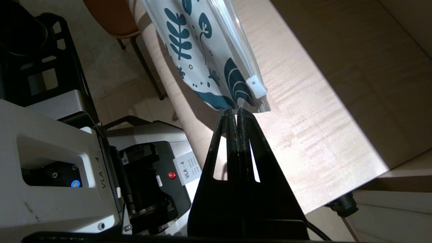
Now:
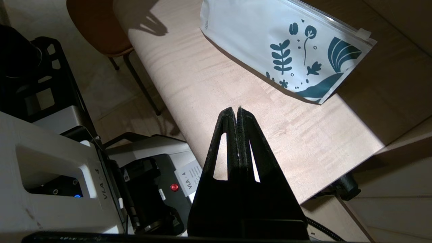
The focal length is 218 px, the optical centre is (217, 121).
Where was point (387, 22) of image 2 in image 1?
[411, 37]
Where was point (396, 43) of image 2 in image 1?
[416, 61]
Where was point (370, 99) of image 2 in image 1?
[381, 119]
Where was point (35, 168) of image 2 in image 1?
[36, 156]
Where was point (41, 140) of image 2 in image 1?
[43, 129]
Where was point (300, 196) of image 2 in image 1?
hidden
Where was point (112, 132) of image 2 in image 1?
[114, 113]
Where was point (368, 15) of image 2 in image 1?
[390, 27]
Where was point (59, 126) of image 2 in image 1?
[61, 110]
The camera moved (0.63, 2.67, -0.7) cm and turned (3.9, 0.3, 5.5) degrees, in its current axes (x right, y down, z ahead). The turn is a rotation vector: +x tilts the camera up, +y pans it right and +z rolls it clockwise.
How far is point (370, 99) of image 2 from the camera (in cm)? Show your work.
Match in image 1: (381, 119)
Lens distortion: small
Corrected for the turn = (381, 119) rotated by (-3.9, -0.3, -5.5) degrees = (379, 118)
Disparity in y = 118 - 99 = 19 px
Pixels from centre = 118 - 121 = -3 px
Depth = (focal length * move down - pixels from centre * move ahead) / disparity = (218 * 2.67 - (-3) * (-0.7)) / 19 = (582.06 - 2.1) / 19 = 579.96 / 19 = 30.5 cm
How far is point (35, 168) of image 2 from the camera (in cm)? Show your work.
Match in image 1: (36, 156)
Lens distortion: small
Corrected for the turn = (36, 156) rotated by (-3.9, -0.3, -5.5) degrees = (36, 189)
Disparity in y = 189 - 168 = 21 px
Pixels from centre = 189 - 121 = 68 px
Depth = (focal length * move down - pixels from centre * move ahead) / disparity = (218 * 2.67 - 68 * (-0.7)) / 21 = (582.06 - (-47.6)) / 21 = 629.66 / 21 = 30.0 cm
